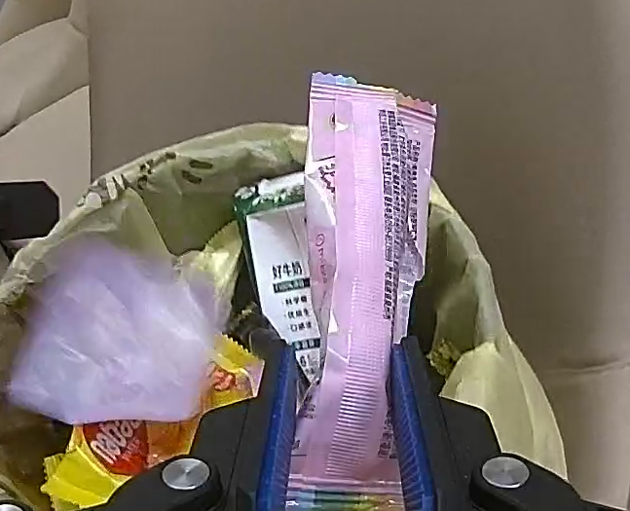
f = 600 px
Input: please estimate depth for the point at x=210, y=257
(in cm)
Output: ~30.6 centimeters.
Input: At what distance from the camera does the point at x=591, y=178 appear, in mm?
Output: ~315 millimeters.
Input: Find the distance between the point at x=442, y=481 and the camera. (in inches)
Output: ~3.0 inches.
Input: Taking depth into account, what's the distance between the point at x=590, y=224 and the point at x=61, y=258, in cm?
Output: ~28.6 centimeters.
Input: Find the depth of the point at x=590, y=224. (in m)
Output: ~0.325 meters.
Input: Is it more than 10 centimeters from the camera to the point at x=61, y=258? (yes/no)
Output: Yes.
